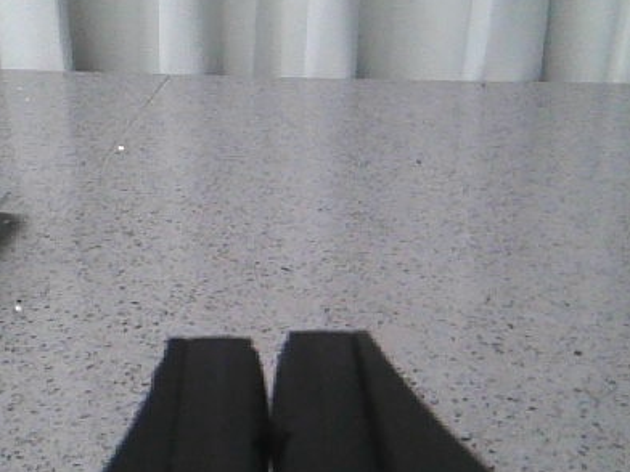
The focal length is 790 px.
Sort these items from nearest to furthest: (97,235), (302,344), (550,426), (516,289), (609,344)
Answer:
1. (302,344)
2. (550,426)
3. (609,344)
4. (516,289)
5. (97,235)

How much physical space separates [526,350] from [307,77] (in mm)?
444

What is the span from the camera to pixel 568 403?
0.954 ft

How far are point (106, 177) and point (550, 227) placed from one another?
0.253 metres

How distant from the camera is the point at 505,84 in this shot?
69.6cm

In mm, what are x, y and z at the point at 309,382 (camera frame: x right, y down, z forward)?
(-1, 18, 97)

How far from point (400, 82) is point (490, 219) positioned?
0.293 m

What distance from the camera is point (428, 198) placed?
0.456m

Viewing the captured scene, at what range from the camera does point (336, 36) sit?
698 millimetres

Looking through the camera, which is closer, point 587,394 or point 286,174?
point 587,394

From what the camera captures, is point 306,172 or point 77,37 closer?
point 306,172

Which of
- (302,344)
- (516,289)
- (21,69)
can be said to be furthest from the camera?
(21,69)

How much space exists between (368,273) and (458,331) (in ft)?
0.187

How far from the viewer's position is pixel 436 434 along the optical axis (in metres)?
0.086

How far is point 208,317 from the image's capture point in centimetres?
33.1

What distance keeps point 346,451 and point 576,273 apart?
316 mm

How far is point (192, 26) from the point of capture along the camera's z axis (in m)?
0.701

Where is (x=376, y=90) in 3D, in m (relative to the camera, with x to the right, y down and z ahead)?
(0.053, -0.124, 0.673)

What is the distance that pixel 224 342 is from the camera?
106 mm

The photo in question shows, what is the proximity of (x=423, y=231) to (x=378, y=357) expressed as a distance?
0.316m

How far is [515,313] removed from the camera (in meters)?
0.344

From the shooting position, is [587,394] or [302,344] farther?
[587,394]

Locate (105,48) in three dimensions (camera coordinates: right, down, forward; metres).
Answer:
(-0.202, -0.181, 0.743)
